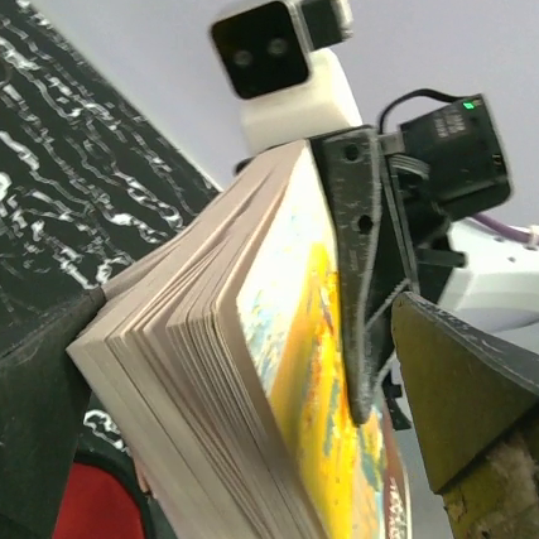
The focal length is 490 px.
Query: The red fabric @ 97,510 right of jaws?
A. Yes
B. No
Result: B. No
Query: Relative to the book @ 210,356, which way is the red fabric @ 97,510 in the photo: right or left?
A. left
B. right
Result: A. left
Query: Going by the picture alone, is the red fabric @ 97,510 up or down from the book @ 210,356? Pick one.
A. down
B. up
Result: A. down
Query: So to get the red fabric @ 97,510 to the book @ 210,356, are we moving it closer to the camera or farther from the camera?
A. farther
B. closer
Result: B. closer
